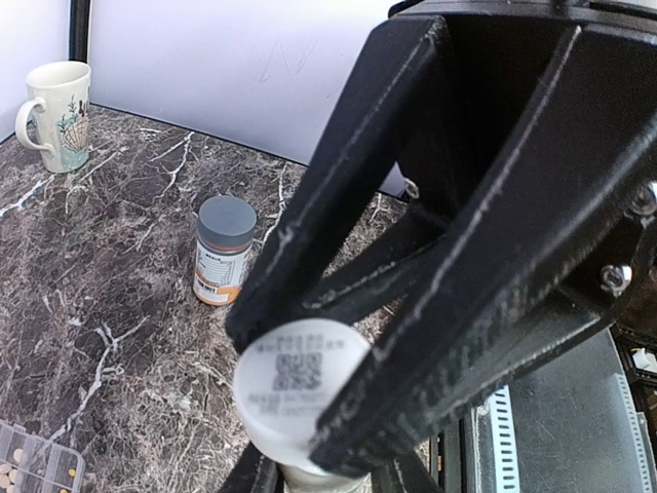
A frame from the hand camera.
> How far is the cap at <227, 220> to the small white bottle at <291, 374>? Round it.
Around 25 centimeters.
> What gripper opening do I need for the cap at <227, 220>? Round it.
Around 5 centimeters.
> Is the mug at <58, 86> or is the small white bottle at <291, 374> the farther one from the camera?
The mug.
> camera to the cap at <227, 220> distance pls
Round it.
Around 29 centimeters.
